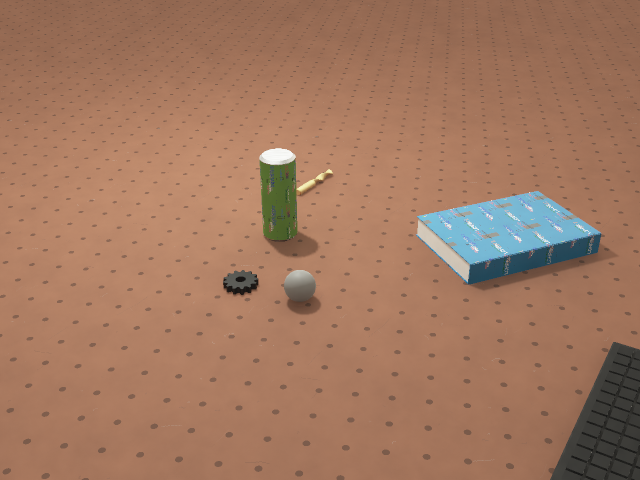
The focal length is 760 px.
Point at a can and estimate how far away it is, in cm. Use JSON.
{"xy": [278, 194], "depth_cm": 111.2}
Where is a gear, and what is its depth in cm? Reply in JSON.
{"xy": [240, 282], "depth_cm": 104.1}
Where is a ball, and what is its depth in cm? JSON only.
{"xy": [299, 285], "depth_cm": 99.0}
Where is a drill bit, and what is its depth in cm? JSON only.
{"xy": [312, 182], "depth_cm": 131.1}
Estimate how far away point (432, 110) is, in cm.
164.5
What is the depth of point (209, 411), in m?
0.834
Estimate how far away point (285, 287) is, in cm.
100.1
